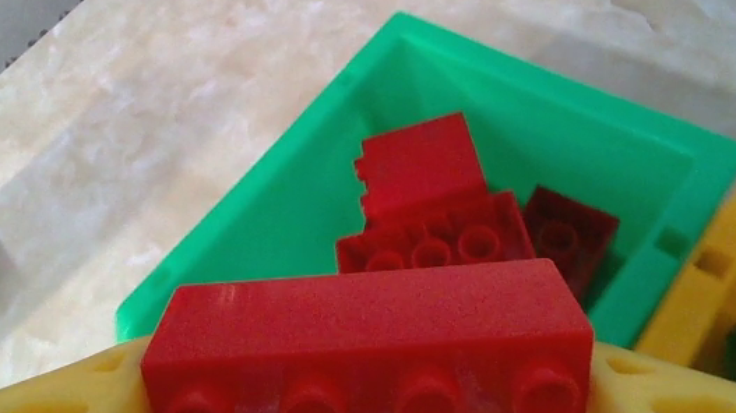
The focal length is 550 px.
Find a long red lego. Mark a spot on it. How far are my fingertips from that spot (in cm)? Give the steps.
Where the fingertips would meet: pixel (361, 370), depth ~ 9.3 cm
Long red lego: pixel (439, 380), depth ~ 7.3 cm
Ahead = object depth - fingertip depth = 7.3 - 9.3 = -2.0 cm
Right of the fingertips ~ 1.0 cm
Down from the fingertips ~ -0.6 cm
Straight-line distance = sqrt(ahead**2 + right**2 + down**2) = sqrt((-2.0)**2 + 1.0**2 + (-0.6)**2) = 2.3 cm
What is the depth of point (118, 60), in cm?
36.9
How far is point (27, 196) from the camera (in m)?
0.324
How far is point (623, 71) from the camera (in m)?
0.253
